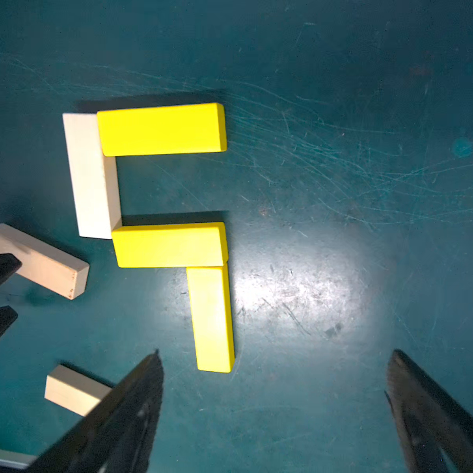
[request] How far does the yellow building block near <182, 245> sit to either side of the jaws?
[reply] That's 6.7 cm to the left.
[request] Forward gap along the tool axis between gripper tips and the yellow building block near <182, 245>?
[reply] That'd be 11.2 cm.
